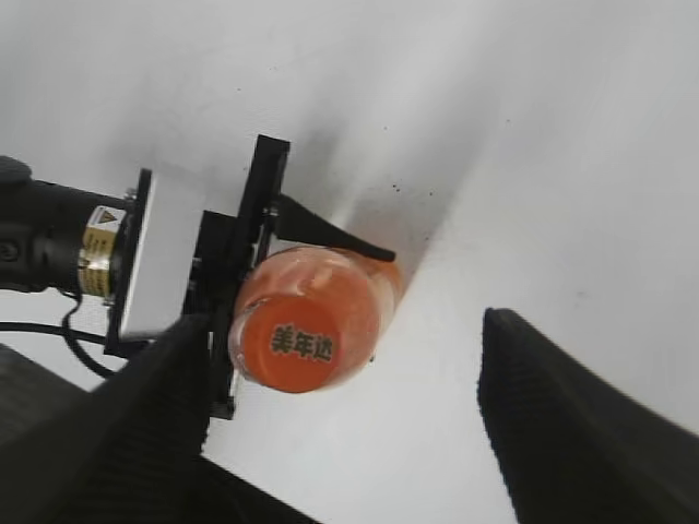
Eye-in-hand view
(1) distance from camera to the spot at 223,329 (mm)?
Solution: 286 mm.
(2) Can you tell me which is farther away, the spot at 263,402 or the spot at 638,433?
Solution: The spot at 263,402.
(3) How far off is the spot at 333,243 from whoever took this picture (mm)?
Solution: 287 mm.
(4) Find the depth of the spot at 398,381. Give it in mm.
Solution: 393 mm.
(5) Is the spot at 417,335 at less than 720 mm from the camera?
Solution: Yes.
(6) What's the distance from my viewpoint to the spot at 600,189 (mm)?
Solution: 376 mm.
